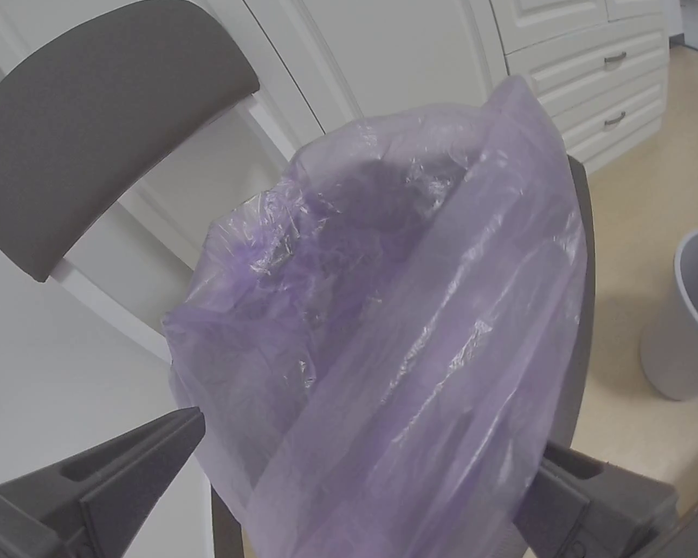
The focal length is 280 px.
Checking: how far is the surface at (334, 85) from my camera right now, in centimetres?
41.2 cm
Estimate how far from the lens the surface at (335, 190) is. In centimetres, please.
26.0 cm
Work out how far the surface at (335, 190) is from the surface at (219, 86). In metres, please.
0.229 m
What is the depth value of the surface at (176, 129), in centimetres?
26.8 cm
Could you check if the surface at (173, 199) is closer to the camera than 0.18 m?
No
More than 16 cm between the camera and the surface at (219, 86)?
Yes
